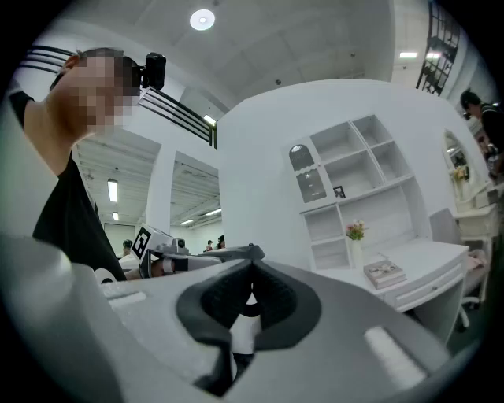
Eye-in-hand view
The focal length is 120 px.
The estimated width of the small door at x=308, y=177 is 10.9in.
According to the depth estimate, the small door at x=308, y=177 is 35.8in from the camera.
